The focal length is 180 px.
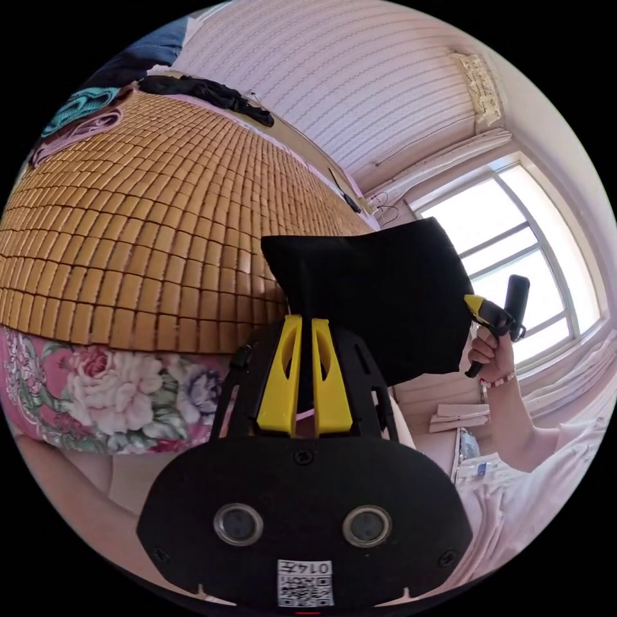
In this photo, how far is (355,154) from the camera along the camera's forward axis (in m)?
1.485

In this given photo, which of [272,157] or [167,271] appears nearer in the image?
[167,271]

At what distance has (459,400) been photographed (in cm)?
128.3

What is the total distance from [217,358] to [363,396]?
179mm

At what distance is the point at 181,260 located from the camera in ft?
0.619

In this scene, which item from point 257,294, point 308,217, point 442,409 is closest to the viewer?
point 257,294

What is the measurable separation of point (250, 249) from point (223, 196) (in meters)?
0.131

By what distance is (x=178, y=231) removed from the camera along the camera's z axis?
0.194m

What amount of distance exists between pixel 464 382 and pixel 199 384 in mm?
2047

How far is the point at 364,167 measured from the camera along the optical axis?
5.400 feet

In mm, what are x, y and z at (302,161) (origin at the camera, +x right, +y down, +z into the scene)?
(-40, -767, 715)

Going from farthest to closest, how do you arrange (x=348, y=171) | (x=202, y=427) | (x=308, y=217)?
(x=348, y=171)
(x=308, y=217)
(x=202, y=427)

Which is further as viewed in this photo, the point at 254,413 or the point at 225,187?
the point at 225,187

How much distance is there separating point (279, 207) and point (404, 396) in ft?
6.768

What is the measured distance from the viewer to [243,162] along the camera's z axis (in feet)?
1.207

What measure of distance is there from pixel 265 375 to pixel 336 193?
1090 mm

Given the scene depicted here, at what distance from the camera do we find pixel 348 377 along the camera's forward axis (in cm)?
7.8

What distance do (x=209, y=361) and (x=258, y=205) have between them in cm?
33.4

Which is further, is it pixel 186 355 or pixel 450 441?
pixel 450 441

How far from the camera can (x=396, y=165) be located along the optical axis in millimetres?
1600

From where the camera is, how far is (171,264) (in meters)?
0.178

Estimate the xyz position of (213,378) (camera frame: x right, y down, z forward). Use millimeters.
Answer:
(-109, 72, 180)

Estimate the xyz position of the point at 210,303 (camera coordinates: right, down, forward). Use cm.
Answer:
(-12.4, -1.3, 20.4)
